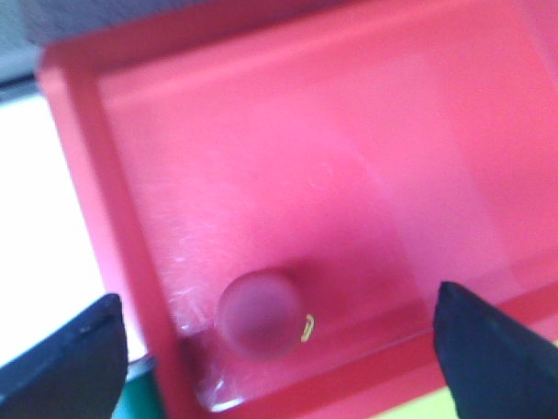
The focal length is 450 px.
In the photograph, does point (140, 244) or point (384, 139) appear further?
point (384, 139)

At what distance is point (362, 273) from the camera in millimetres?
272

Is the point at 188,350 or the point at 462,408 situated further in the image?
the point at 188,350

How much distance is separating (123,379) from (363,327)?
0.588 ft

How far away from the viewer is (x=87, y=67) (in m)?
0.26

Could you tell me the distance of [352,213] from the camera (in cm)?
27.8

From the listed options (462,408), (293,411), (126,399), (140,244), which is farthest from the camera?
(140,244)

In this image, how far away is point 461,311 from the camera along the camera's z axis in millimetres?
102

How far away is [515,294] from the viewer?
0.28 metres

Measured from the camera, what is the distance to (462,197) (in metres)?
0.28

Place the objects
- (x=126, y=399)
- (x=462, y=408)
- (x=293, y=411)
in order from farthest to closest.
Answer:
1. (x=293, y=411)
2. (x=126, y=399)
3. (x=462, y=408)

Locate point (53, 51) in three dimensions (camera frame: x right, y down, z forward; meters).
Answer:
(-0.122, -0.085, 0.244)

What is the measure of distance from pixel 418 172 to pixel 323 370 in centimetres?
13.3

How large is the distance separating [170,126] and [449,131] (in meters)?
0.18

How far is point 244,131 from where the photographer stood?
0.930 feet

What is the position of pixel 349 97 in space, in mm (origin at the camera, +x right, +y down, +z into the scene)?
(45, -72, 291)

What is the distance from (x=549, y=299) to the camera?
0.871ft

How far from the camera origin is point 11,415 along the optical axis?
0.07m

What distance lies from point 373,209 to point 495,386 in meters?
0.19

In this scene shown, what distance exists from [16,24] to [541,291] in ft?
1.03

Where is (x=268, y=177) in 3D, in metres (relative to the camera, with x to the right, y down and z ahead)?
(-0.007, -0.020, 0.279)

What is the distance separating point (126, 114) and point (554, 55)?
28.1cm

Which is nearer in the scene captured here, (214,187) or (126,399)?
(126,399)
